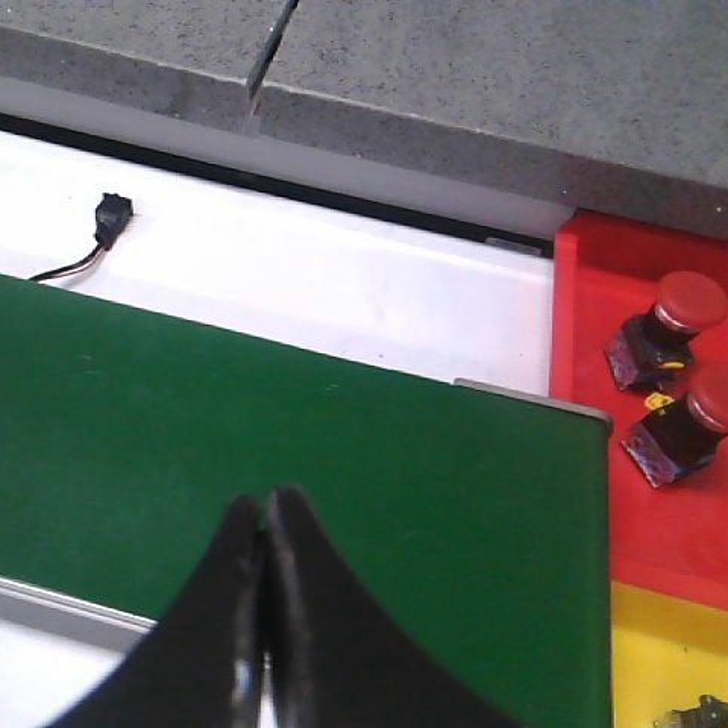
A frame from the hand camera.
The red button at [692, 296]: still ahead of the fingertips after they advance 140 millimetres in the direction they face? (yes/no)
Yes.

Is the red plastic tray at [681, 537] beyond where the jaws end up after a 92 millimetres advance along their pointing direction? (yes/no)
Yes.

Based on this wrist cam shot, is the red button at [692, 296] left of where the TCP is now? (yes/no)
No.

does the gripper need to shift left to line up with the red plastic tray
(yes/no)
No.

